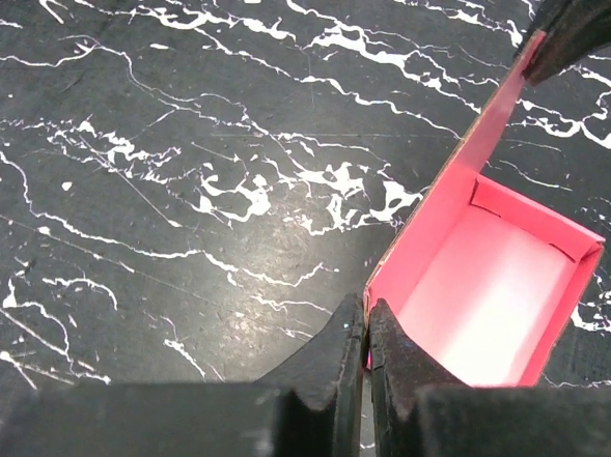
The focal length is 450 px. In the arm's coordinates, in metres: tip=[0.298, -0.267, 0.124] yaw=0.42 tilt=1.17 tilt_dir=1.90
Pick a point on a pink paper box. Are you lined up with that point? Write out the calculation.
Pink paper box: at (480, 277)
Spot straight below the gripper: (331, 338)
Error right in the image ≈ 0.086 m
Error up in the image ≈ 0.035 m
Image right, in the arm's axes = (cos(yaw), sin(yaw)) = (cos(0.42), sin(0.42)) = (0.913, 0.408)
Image up, in the arm's axes = (-sin(yaw), cos(yaw)) = (-0.408, 0.913)
Move = error right · image right + error up · image up = 0.086 · (0.913, 0.408) + 0.035 · (-0.408, 0.913) = (0.064, 0.067) m
Target = tip + move = (0.298, -0.267) + (0.064, 0.067) = (0.362, -0.200) m
Distance to move = √(0.064² + 0.067²) = 0.093 m
Lined up (within 0.02 m)? 0.093 ≥ 0.02, so no
